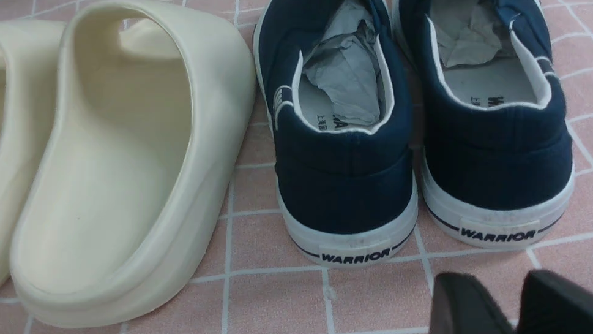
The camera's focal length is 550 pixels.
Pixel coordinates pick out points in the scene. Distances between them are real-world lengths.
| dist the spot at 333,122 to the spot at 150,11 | 12.0 cm |
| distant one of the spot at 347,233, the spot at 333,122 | the spot at 333,122 |
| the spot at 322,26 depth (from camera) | 31.4 cm |
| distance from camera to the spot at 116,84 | 37.0 cm |
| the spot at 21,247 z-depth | 26.7 cm |
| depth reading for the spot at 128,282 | 25.1 cm |
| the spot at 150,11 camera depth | 30.8 cm |
